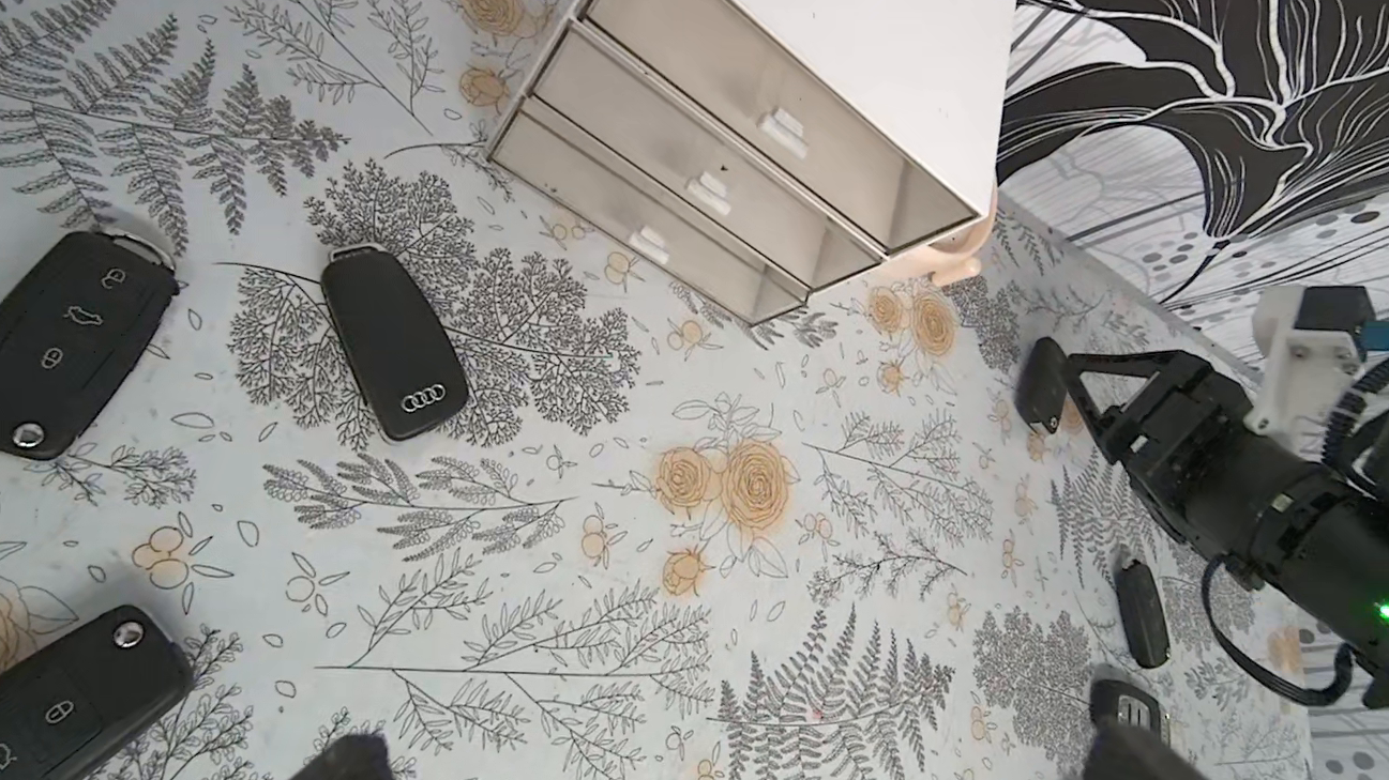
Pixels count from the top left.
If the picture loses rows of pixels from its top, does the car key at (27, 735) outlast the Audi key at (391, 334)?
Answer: yes
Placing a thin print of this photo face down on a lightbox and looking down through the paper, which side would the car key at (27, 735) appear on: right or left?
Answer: right
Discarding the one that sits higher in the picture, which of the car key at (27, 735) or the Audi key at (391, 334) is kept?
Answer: the car key
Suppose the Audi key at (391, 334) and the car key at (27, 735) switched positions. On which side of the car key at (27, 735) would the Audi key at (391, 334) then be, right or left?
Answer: left
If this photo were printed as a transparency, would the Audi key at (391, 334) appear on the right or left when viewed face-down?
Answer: right
